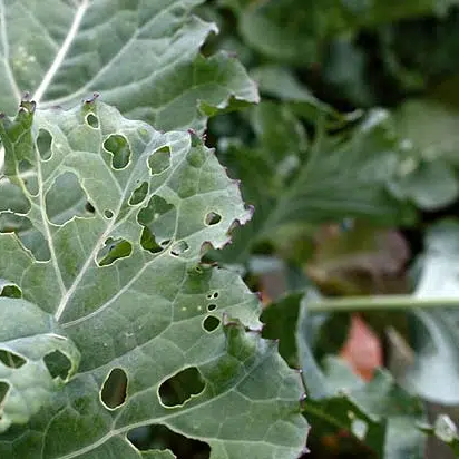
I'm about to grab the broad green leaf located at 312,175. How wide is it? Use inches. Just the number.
4.2
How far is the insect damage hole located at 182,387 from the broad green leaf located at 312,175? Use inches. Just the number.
10.1
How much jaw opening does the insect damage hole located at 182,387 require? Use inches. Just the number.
0.6
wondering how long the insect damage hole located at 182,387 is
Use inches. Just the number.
1.0
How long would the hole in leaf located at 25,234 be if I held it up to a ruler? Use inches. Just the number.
1.3
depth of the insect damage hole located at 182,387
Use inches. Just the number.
29.8
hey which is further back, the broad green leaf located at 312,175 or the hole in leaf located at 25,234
broad green leaf
